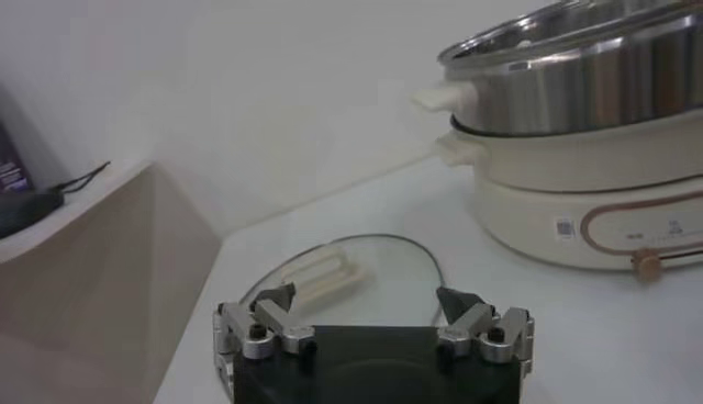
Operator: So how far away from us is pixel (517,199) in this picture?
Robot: The depth is 34.8 cm.
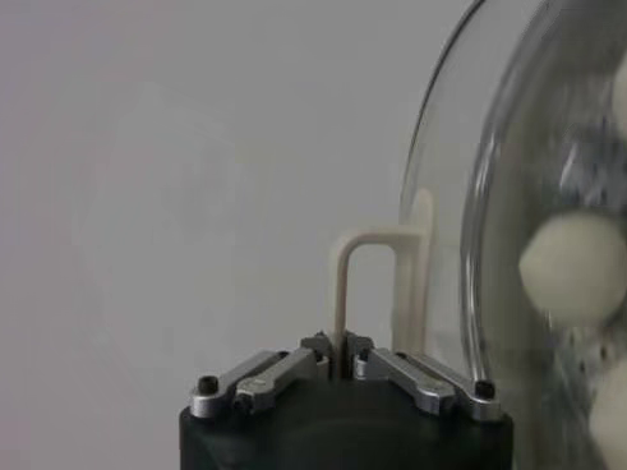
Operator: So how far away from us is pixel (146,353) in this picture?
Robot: The depth is 53.0 cm.
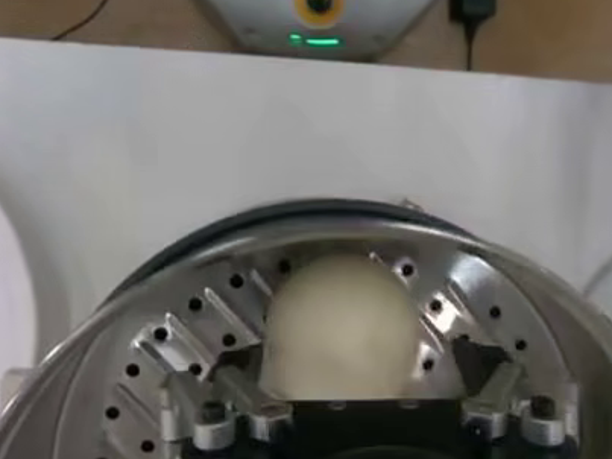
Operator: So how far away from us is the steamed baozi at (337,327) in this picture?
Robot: The depth is 20.9 cm.
